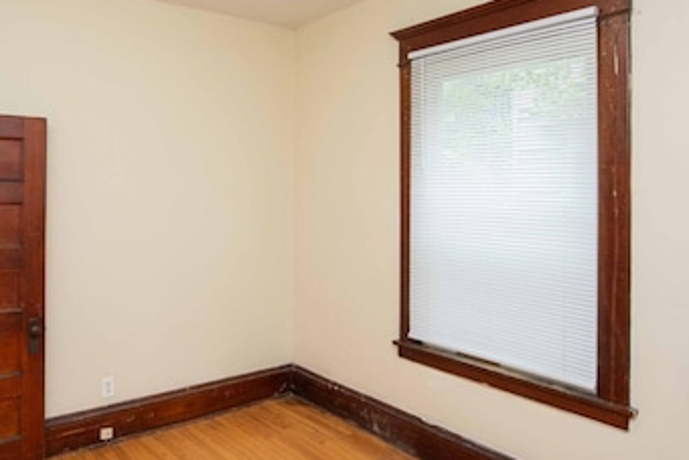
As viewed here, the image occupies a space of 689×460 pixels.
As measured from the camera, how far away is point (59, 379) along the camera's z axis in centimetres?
304

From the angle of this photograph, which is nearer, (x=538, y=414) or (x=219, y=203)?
(x=538, y=414)

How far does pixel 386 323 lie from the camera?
363 centimetres

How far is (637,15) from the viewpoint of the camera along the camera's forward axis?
2562 millimetres

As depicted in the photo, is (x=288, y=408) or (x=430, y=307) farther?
(x=288, y=408)

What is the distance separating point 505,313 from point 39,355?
254 cm

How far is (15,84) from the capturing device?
9.09 ft

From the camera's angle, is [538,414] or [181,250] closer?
[538,414]

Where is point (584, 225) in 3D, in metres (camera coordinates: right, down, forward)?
(1.06, -0.03, 2.77)

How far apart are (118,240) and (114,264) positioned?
6.2 inches

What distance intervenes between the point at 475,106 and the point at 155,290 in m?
2.28

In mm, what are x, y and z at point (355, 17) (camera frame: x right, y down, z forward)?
(49, -1457, 3690)

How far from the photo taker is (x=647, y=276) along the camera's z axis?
2.62m

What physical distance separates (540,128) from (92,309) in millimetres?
2722

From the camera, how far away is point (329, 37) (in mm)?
3895

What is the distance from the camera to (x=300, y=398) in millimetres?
4212

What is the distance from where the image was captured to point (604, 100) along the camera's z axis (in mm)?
2636

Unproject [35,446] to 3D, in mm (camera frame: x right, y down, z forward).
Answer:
(-1734, 1220, 2817)

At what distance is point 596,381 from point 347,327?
158cm

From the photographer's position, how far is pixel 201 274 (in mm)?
3743

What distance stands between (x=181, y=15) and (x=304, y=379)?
2.81 meters
